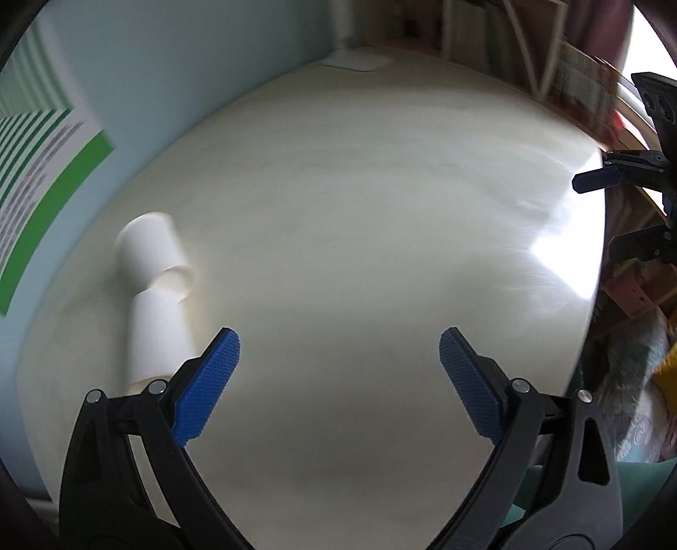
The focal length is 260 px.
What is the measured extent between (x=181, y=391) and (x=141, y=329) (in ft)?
0.466

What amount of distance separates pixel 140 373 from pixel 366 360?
0.171 meters

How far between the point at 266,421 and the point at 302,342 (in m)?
0.074

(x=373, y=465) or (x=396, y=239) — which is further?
(x=396, y=239)

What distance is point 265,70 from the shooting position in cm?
44.7

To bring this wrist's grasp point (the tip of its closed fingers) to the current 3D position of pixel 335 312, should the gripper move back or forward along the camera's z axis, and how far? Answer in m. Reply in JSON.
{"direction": "forward", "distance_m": 0.080}

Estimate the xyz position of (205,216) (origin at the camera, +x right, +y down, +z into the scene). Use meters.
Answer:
(-0.162, -0.061, 0.282)

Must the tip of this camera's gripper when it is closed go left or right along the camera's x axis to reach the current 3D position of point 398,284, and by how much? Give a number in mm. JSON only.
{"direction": "right", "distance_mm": 50}

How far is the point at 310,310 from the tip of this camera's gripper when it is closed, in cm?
8.7

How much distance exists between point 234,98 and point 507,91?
603 mm

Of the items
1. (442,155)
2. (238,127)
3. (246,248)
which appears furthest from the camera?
(238,127)

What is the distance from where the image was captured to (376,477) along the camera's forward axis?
0.475 ft

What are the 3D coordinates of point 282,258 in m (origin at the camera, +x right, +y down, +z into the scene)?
(-0.054, -0.007, 0.241)

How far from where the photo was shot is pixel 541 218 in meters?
0.231

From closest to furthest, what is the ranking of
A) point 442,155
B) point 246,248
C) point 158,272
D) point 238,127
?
point 158,272 < point 246,248 < point 442,155 < point 238,127

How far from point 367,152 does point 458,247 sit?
0.163 metres

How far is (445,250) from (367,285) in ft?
0.267

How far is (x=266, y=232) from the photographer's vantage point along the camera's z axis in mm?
258

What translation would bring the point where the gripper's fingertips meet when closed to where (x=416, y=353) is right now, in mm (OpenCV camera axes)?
(60, 33, 57)

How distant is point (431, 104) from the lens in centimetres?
35.1

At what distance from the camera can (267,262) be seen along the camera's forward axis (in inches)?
9.48

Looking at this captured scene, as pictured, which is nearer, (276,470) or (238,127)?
(276,470)

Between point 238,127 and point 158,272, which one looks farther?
point 238,127

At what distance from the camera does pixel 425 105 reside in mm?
350

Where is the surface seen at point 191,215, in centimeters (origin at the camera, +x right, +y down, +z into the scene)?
(-18.7, -6.4, 28.7)

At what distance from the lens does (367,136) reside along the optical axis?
0.317 m

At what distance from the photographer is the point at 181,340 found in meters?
0.179
